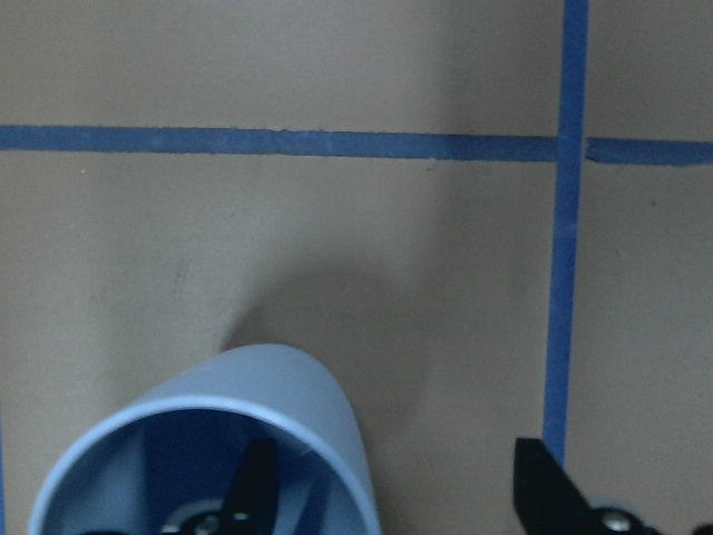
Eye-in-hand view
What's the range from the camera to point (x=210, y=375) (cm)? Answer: The depth is 13.9 centimetres.
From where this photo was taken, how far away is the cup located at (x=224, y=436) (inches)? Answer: It's about 8.2 inches away.
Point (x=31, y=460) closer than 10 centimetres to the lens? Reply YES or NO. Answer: NO
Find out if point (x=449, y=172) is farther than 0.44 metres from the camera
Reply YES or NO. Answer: NO
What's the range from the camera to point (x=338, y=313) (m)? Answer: I'd say 0.212 metres.
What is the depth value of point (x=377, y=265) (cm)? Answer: Somewhere near 21.1 centimetres.
